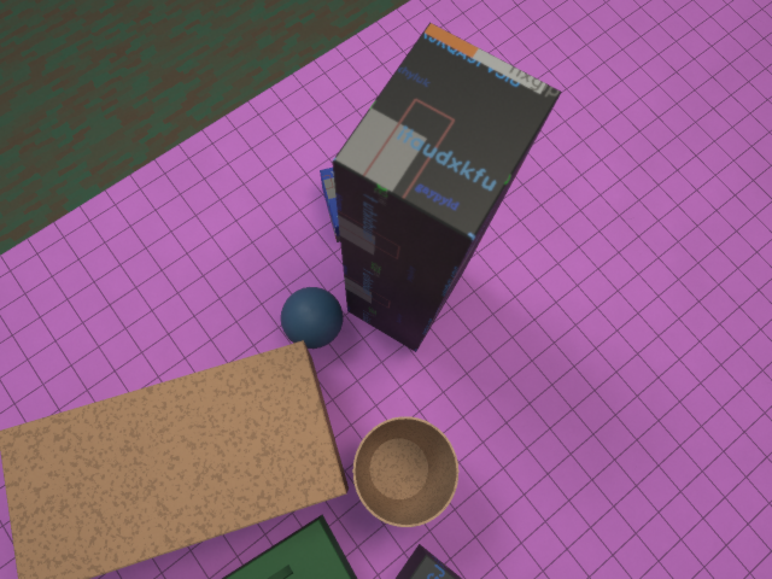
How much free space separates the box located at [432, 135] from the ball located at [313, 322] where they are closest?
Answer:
0.4 centimeters
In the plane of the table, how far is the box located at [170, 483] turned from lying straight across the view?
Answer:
17°
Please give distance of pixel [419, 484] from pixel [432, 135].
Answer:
25.8 centimeters
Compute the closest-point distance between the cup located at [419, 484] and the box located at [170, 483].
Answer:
0.6 centimeters
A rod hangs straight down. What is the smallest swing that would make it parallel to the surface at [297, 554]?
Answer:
90°
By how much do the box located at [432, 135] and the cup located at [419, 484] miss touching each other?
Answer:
5.1 centimeters
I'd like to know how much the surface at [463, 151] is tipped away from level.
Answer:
0°
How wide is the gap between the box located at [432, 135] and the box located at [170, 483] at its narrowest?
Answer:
4.2 centimeters
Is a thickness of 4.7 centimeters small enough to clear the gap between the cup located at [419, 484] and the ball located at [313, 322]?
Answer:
yes
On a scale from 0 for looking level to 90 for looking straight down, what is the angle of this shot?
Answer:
74°
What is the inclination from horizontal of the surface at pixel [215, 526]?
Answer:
0°
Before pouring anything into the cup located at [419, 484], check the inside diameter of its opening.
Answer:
5.7 centimeters
